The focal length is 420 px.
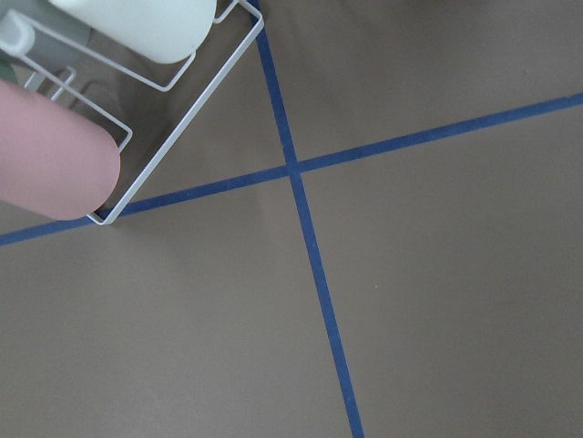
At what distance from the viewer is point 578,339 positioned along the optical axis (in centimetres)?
35.0

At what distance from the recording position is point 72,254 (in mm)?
377

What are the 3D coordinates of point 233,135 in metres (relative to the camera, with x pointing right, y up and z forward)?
(-0.050, 0.074, 0.365)

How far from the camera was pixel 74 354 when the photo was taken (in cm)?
37.9

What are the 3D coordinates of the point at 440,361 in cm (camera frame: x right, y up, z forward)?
(12.6, -11.8, 35.8)

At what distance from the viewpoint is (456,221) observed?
354 mm

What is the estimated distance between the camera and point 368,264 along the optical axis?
0.36m

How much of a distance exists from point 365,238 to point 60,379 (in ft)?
0.98

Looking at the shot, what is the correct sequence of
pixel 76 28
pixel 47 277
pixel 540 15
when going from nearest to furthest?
pixel 76 28
pixel 540 15
pixel 47 277

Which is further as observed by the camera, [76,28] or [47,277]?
[47,277]

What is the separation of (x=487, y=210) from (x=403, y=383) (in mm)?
163

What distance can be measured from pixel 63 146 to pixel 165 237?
13.0 cm

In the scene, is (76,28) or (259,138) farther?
(259,138)

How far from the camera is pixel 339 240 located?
361 mm

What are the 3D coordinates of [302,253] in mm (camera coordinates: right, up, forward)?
(9, -27, 364)

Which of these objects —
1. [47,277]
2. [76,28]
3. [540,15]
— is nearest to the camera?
[76,28]

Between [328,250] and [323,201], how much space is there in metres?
0.04

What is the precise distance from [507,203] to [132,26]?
1.008 feet

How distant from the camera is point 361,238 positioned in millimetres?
360

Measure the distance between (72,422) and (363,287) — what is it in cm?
28.8

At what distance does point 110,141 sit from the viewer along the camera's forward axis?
309 millimetres

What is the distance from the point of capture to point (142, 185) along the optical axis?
37.1cm

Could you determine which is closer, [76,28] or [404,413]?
[76,28]
